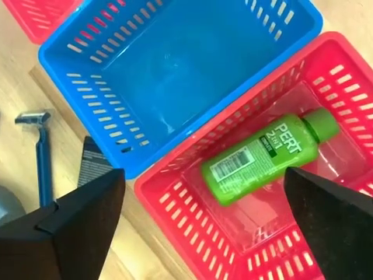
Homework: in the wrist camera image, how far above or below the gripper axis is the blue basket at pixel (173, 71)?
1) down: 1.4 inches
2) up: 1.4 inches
2

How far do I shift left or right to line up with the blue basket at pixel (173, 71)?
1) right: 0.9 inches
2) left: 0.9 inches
2

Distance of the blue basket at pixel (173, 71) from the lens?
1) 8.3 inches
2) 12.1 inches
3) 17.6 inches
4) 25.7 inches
1

